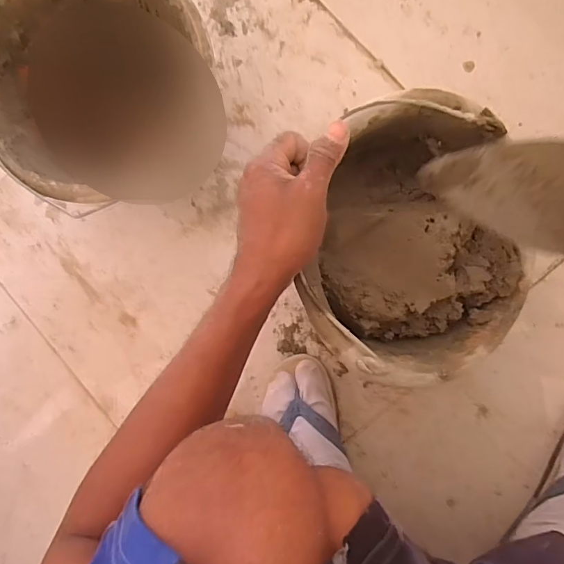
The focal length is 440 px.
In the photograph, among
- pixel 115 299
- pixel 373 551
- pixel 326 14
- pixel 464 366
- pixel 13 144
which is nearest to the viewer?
pixel 373 551

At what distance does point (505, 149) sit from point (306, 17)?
14.06 inches

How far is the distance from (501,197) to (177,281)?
42.5 cm

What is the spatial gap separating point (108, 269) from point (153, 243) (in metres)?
0.08

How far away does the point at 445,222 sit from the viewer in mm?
391

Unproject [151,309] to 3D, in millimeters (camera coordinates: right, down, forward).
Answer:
(-185, 38, 627)

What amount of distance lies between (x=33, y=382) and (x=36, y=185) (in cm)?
36.1

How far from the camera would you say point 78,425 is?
0.65m

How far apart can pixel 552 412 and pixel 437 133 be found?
14.74 inches

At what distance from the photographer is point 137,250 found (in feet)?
2.06

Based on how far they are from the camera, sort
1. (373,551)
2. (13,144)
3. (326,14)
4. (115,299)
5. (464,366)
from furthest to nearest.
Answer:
(115,299) → (326,14) → (13,144) → (464,366) → (373,551)

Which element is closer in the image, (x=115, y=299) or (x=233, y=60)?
(x=233, y=60)

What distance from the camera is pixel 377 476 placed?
0.58 metres

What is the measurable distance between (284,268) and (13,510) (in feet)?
2.01

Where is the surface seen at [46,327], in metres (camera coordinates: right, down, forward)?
(-0.347, 0.067, 0.657)

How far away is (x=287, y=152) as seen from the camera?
1.092ft

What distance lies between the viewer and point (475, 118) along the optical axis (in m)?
0.38

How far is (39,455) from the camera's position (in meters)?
0.66

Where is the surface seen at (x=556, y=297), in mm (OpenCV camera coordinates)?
(332, 18, 525)

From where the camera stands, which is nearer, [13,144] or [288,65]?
[13,144]

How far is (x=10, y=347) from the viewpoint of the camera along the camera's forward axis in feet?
2.22

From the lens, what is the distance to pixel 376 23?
54.4cm
